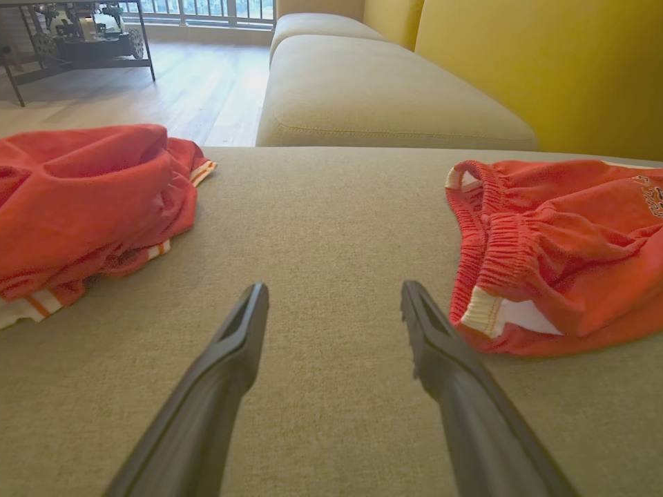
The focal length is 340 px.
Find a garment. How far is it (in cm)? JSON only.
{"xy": [61, 204], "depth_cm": 16.6}
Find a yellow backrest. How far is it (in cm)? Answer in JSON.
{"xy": [623, 74], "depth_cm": 55.9}
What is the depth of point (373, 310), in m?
0.208
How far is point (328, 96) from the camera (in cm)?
65.3
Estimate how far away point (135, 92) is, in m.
1.799
